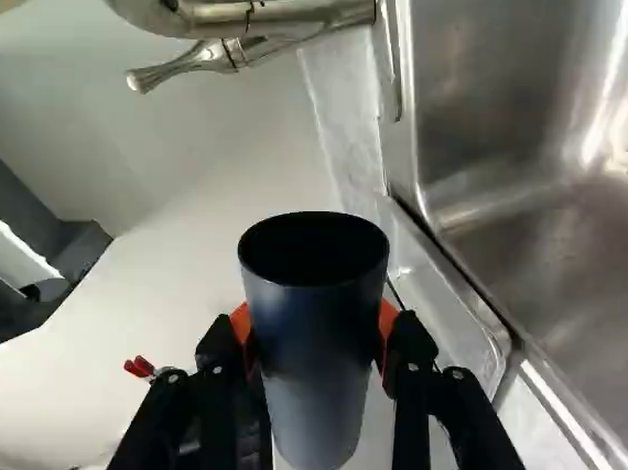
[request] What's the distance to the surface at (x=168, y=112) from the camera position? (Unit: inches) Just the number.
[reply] 16.1
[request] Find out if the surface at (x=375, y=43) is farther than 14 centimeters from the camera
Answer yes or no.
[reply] yes
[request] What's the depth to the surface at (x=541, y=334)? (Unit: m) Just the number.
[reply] 0.230
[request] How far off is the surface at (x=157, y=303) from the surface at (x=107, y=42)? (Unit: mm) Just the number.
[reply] 491
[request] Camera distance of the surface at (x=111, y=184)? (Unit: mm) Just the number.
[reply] 450
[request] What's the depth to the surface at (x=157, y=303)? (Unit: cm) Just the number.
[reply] 60.4
